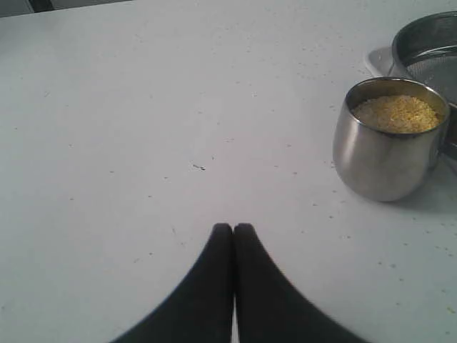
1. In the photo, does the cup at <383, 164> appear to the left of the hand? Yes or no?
no
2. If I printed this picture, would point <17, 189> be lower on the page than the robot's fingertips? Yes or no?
no
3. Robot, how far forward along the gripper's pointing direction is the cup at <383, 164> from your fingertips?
~12.0 cm
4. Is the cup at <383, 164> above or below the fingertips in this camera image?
above
